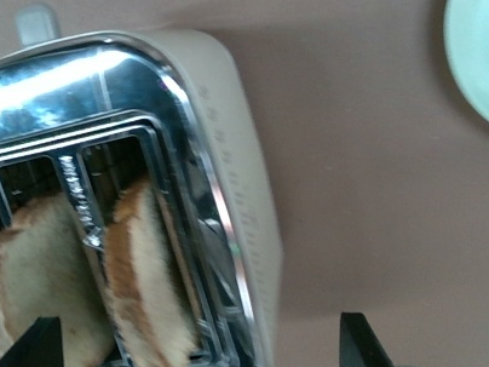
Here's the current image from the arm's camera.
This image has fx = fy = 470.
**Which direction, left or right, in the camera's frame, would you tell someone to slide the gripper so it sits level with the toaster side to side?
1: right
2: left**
2

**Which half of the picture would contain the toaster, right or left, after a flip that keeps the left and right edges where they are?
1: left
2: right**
1

